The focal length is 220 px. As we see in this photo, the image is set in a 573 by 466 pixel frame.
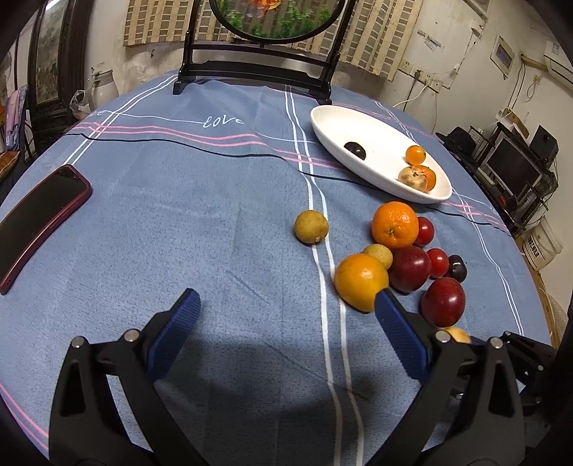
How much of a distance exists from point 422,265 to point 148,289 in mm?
200

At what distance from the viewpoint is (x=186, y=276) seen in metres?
0.132

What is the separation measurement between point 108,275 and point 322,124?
13.14 inches

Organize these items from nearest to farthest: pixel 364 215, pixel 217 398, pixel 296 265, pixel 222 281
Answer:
pixel 217 398
pixel 222 281
pixel 296 265
pixel 364 215

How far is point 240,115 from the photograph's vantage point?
0.309m

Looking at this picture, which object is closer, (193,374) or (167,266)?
(193,374)

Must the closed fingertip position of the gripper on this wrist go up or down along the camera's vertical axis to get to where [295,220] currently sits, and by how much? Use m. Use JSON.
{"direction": "up", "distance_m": 0.041}

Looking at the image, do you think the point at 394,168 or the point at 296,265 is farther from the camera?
the point at 394,168

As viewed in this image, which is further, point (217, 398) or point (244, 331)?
point (244, 331)

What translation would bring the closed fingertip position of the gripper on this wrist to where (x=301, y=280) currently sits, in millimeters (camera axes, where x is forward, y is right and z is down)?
(20, 11, 3)

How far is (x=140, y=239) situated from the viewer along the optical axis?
0.140 meters

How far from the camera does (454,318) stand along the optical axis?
123 mm

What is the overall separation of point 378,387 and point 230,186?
20.3cm

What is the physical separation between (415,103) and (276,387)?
1.472 m

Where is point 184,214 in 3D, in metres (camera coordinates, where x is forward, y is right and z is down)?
(0.165, -0.082, -0.011)

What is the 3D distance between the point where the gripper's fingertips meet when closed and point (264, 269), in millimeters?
26

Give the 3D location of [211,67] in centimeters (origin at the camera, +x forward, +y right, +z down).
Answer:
(39.2, -17.4, -37.3)

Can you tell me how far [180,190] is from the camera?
181 mm

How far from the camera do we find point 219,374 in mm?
97

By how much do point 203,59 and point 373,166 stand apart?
3.626 feet

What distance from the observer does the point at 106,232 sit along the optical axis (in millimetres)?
134

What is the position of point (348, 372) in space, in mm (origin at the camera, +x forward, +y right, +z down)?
(113, 39, 92)

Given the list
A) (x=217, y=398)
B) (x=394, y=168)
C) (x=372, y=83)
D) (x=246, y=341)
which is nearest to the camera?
(x=217, y=398)

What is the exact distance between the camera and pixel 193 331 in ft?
0.363

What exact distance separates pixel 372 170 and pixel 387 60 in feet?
3.353

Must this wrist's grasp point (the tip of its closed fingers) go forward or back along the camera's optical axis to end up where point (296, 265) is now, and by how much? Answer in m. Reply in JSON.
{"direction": "forward", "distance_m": 0.027}

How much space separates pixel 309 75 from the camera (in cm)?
95.3
